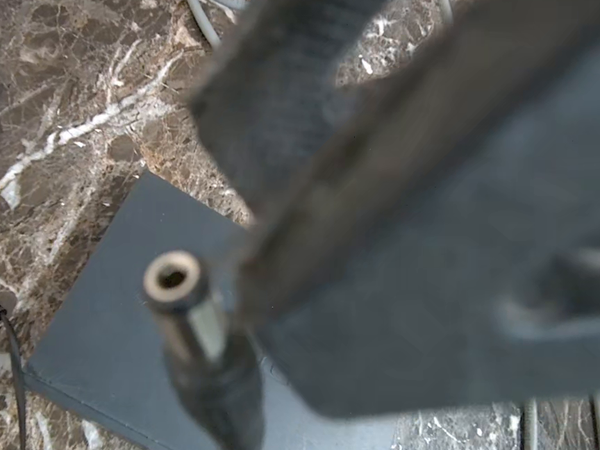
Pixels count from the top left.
Input: Checking: how far is the surface at (61,353) from my camera right now?
Output: ~0.169 meters
Input: What's the camera's distance to the surface at (66,4)?
Output: ~0.257 meters
Input: If you stretched a string from the surface at (61,353) straight to the surface at (66,4), how long would it be?
Output: ~0.189 meters
Input: camera to the surface at (173,80) distance pls
Output: ~0.270 meters
Input: closer to camera: the surface at (394,37) or the surface at (28,369)?
Output: The surface at (28,369)
Input: Could you estimate how far the surface at (95,203) is from the camera?
Output: ~0.223 meters
